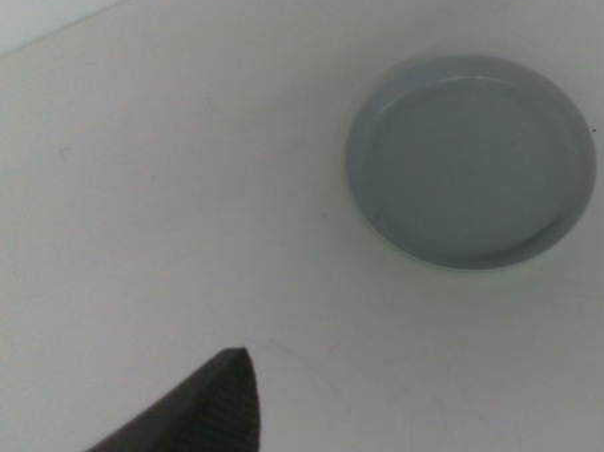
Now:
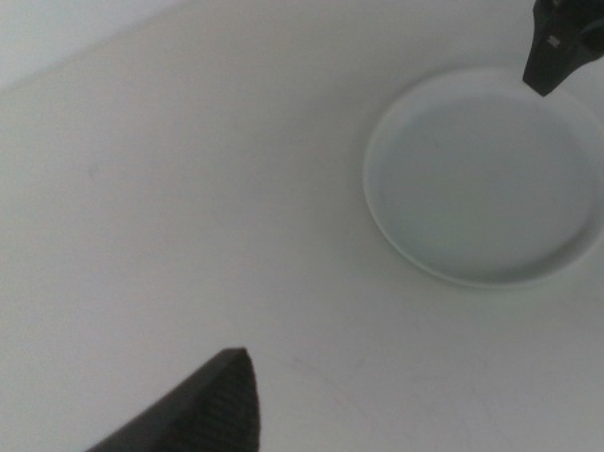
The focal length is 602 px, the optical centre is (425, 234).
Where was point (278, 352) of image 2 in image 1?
[257, 337]
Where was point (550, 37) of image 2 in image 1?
moved
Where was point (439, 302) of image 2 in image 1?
[419, 286]
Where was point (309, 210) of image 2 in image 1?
[288, 194]
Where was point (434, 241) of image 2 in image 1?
[414, 225]
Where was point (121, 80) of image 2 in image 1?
[95, 61]
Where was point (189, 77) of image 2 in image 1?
[165, 59]
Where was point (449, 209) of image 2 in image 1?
[429, 193]
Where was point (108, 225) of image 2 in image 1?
[82, 208]
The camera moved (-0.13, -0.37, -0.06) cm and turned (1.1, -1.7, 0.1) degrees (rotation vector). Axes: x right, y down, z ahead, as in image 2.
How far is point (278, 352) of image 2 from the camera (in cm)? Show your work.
Same point in image 1: (257, 337)
Lens distortion: small
Without the rotation = (257, 337) rotated by (-1.1, 1.7, -0.1) degrees = (276, 348)
Disparity in y = 348 - 352 = -4 px, too small to triangulate
Estimated depth ≈ 42.0 cm
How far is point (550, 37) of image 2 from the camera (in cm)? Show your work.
Same point in image 1: it moved, so can't triangulate
Estimated depth ≈ 35.7 cm
